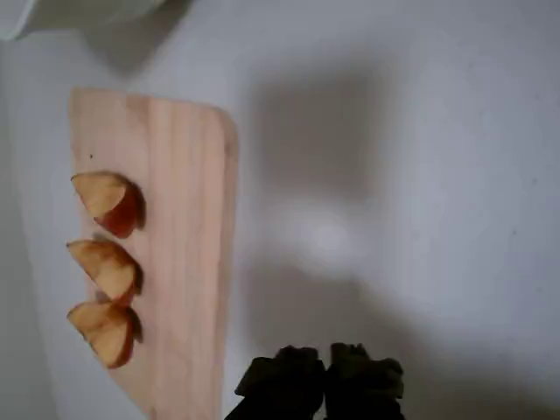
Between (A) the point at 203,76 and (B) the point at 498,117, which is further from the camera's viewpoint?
(A) the point at 203,76

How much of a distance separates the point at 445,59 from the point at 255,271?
0.09m

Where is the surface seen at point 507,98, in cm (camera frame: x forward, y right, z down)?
(6.7, 5.6, -2.9)

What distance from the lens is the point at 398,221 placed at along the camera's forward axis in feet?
0.29

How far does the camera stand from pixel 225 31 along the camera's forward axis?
112mm

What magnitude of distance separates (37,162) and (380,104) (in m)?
0.30

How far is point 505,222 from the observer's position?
0.07 m

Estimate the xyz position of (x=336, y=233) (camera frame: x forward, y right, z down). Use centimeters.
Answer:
(10.1, 2.7, 0.1)

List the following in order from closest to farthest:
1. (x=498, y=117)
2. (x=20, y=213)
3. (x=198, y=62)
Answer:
1. (x=498, y=117)
2. (x=198, y=62)
3. (x=20, y=213)

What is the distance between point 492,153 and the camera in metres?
0.07

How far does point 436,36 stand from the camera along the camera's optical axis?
72 millimetres

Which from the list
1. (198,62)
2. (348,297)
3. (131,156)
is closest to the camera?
(348,297)

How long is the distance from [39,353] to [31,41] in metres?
0.40

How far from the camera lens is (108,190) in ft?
0.48

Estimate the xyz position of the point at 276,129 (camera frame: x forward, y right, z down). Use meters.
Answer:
(0.106, 0.007, -0.035)

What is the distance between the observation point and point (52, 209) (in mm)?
280

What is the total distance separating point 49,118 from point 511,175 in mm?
288

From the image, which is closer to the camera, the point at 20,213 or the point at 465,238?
the point at 465,238

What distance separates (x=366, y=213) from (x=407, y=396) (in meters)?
0.06

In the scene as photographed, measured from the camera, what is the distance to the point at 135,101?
0.480 feet

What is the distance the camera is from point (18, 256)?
0.37 meters
